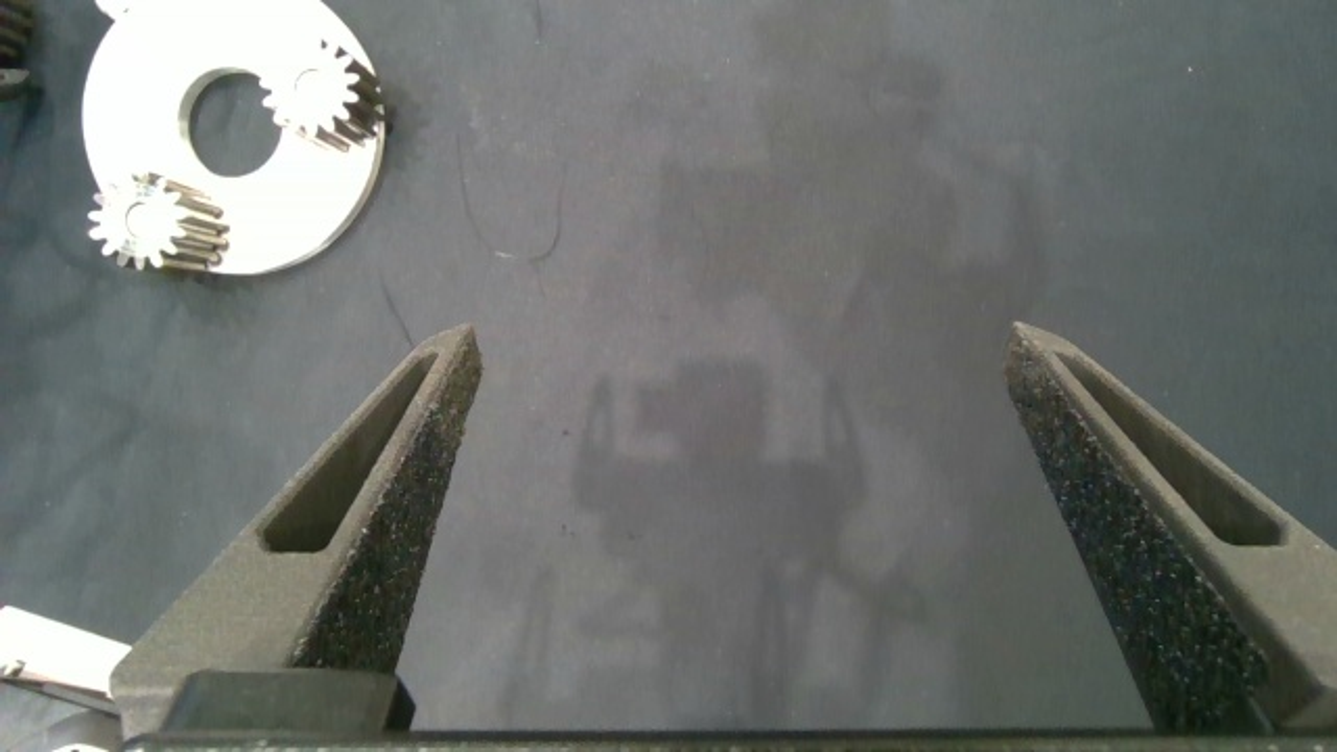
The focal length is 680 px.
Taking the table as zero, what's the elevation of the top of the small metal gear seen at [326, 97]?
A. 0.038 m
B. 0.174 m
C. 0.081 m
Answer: A.
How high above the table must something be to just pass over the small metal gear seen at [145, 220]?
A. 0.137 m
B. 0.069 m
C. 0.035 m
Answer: C.
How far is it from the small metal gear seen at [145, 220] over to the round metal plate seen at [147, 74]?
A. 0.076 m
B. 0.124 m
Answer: A.
